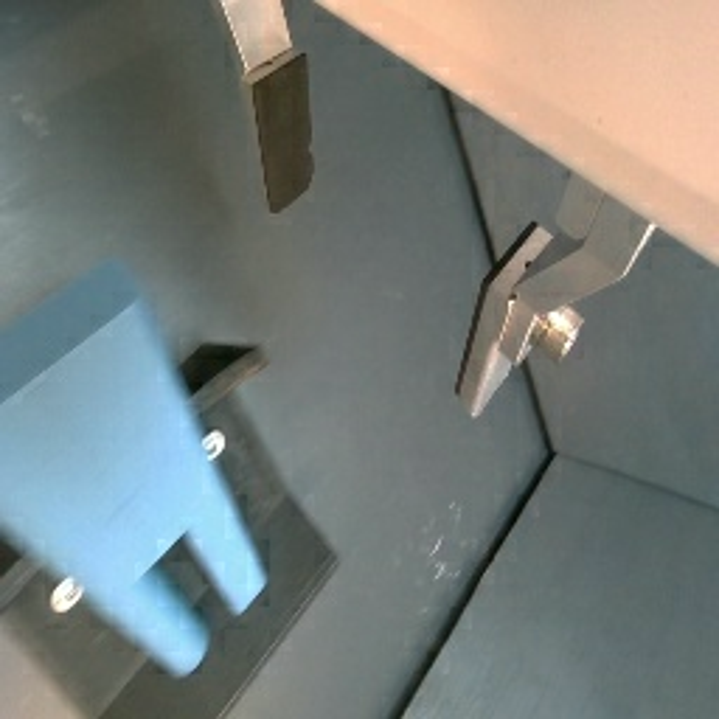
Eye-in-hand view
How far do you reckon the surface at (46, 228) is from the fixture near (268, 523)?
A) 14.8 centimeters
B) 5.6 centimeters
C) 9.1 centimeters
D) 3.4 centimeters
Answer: A
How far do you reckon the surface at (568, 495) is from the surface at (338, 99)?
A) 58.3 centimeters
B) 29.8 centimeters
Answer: B
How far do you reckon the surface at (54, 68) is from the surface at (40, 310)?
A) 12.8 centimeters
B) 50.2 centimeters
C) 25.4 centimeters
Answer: A
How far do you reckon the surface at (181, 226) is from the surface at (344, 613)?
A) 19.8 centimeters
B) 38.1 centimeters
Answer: A
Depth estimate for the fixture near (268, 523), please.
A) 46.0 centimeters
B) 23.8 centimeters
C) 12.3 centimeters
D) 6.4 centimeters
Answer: B
